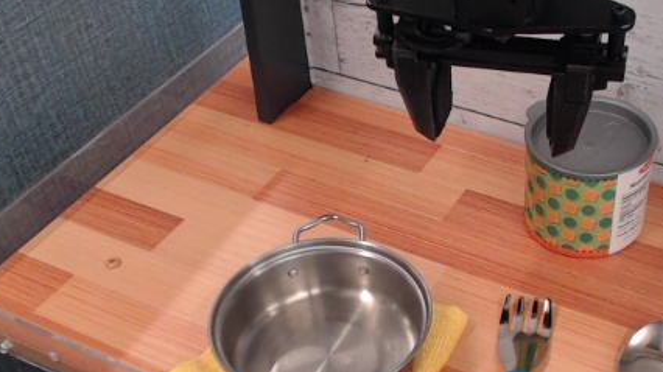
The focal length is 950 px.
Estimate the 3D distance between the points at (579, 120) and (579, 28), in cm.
4.2
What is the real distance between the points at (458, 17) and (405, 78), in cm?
3.8
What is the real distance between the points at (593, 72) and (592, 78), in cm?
0.5
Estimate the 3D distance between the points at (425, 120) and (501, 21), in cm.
6.4
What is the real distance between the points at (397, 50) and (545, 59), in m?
0.06
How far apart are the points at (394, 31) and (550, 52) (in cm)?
6.4
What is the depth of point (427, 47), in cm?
37.7
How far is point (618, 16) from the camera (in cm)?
35.4
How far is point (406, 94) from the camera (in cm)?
38.9
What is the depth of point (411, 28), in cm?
37.3
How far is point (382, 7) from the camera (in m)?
0.36
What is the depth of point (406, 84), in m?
0.39
